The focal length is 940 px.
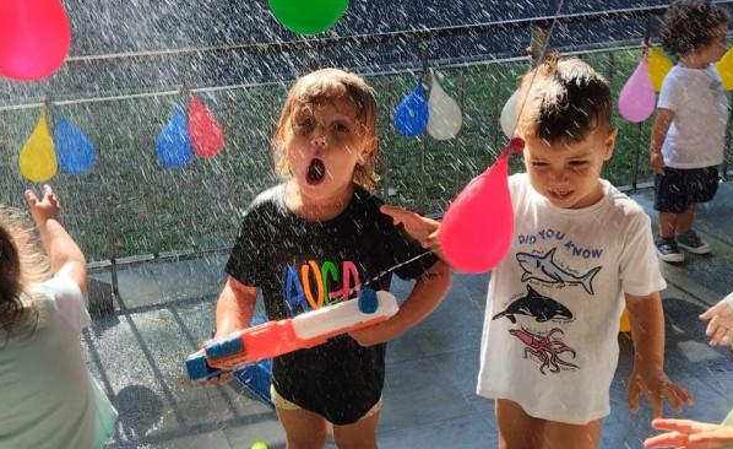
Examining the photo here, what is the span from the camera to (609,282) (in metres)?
2.74

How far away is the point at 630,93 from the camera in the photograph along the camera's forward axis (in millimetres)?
5693

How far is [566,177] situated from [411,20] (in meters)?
13.4

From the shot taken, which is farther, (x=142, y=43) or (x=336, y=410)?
(x=142, y=43)

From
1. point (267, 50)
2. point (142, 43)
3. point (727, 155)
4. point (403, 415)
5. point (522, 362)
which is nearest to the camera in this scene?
point (522, 362)

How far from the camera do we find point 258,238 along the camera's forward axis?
109 inches

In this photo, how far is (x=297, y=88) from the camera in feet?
8.83

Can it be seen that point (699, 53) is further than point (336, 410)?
Yes

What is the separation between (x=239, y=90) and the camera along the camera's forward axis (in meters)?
9.37

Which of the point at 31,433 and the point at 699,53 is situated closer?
the point at 31,433

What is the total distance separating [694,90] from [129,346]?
3425mm

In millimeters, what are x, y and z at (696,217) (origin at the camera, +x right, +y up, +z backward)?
(2151, 44, -6219)

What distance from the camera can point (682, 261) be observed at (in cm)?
562

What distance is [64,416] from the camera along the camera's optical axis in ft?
7.99

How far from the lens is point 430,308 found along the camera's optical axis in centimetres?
265

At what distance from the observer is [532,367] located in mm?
2832

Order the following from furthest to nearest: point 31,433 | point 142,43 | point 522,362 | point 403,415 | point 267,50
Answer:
point 142,43 → point 267,50 → point 403,415 → point 522,362 → point 31,433

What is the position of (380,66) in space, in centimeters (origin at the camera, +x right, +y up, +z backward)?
(17, 197, -1176)

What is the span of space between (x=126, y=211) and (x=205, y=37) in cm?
759

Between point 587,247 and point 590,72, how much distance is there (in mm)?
496

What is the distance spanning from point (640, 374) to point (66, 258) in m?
1.71

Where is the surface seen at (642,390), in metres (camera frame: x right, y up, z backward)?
(0.80, -0.48, -2.77)

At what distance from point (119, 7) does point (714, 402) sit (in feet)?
49.4
